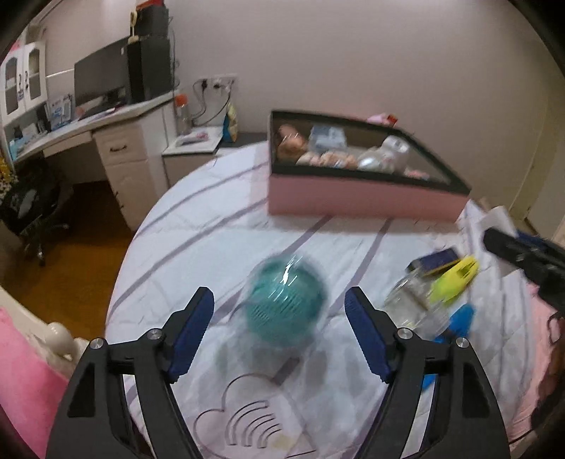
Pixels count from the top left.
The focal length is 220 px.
Depth-wise, of pixel (103, 228) and the teal ball near (286, 305), the nearer is the teal ball near (286, 305).
Between pixel (303, 369) and pixel (295, 173), the more distant from the lens is pixel (295, 173).
Between pixel (216, 165) and pixel (246, 248), the one more in the foreground is pixel (246, 248).
Of pixel (243, 186) and pixel (168, 177), the one in front from the camera's view is pixel (243, 186).
As the crow flies, pixel (103, 228) to pixel (295, 173) is 1.516 metres.
